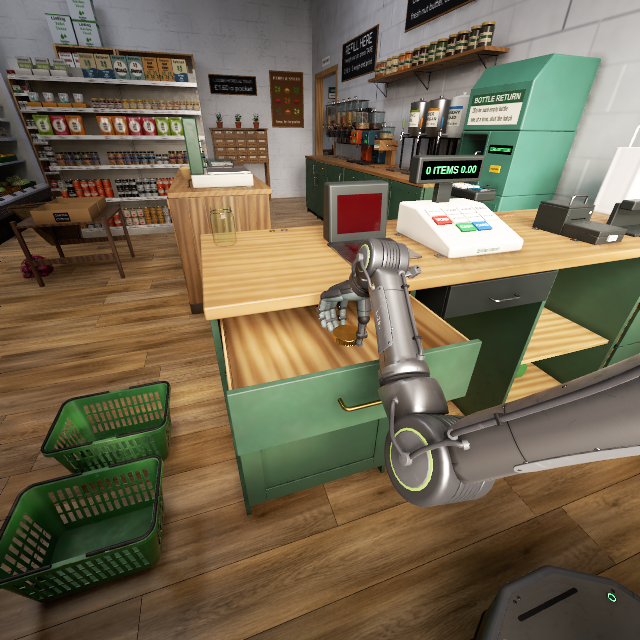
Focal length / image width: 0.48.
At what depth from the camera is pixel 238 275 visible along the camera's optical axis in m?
0.907

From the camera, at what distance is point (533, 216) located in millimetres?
1574

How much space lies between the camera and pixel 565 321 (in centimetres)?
161.6

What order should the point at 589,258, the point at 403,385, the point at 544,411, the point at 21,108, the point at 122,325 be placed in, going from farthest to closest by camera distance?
the point at 21,108 > the point at 122,325 > the point at 589,258 > the point at 403,385 > the point at 544,411

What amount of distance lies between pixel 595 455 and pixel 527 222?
151.8 cm

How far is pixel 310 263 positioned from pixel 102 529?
47.70 inches

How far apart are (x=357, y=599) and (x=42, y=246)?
194.73 inches

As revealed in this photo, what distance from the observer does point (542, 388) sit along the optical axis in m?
1.686

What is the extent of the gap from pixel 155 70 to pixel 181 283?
2.663 metres

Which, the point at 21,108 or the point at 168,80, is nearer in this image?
the point at 168,80

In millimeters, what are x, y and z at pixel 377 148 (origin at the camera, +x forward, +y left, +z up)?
(3577, -637, 1900)

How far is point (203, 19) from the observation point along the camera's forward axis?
5257 millimetres

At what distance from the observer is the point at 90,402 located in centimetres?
143.3

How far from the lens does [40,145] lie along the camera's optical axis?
5362mm

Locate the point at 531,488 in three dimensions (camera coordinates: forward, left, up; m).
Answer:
(1.316, -0.862, -0.687)

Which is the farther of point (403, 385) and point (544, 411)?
point (403, 385)

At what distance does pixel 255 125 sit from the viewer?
6.017 metres

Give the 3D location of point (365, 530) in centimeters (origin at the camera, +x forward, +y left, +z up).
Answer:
(117.3, -16.5, -76.5)

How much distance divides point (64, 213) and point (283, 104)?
4.903 m

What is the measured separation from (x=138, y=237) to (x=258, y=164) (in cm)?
322.6

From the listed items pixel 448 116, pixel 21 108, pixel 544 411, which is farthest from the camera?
pixel 21 108

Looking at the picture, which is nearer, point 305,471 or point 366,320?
point 366,320

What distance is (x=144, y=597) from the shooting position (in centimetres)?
100.0
